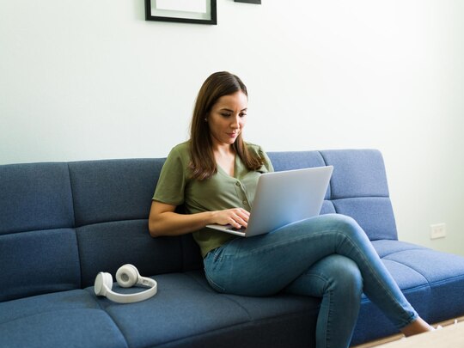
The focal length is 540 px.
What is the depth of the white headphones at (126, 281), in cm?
180.6
